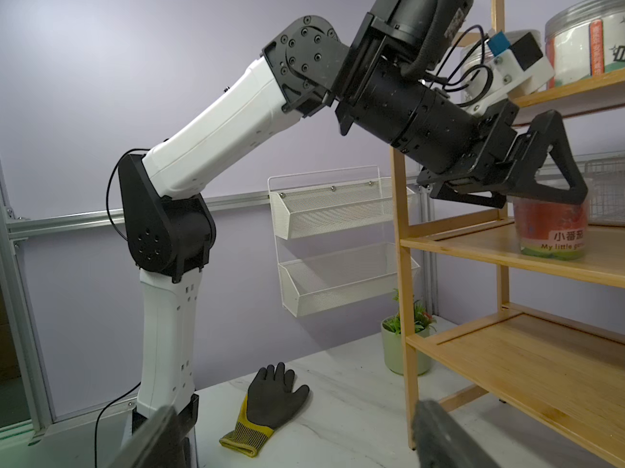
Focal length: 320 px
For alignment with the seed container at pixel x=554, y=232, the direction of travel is right.
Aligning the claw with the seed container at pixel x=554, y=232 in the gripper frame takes 0.248 metres right and 0.049 metres down.
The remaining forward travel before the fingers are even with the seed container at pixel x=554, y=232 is 0.219 metres.
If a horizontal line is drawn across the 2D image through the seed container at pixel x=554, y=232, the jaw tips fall below it.
